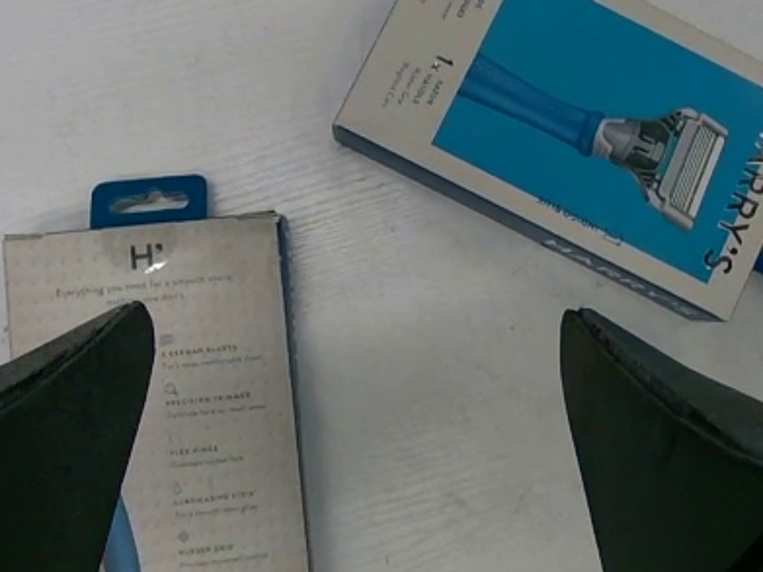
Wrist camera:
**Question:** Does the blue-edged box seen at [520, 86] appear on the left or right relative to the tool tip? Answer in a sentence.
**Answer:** The blue-edged box seen at [520, 86] is positioned to the gripper's right.

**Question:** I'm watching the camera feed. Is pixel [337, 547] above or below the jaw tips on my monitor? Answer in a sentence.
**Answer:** Pixel [337, 547] appears below the jaw tips in the camera image.

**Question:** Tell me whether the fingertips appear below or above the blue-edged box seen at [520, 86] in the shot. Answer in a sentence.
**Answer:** In the shot, the fingertips are below the blue-edged box seen at [520, 86].

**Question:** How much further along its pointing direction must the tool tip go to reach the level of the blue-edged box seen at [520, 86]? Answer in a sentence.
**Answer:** The forward distance from the fingertips along the gripper's pointing direction to the blue-edged box seen at [520, 86] is 175 millimetres.

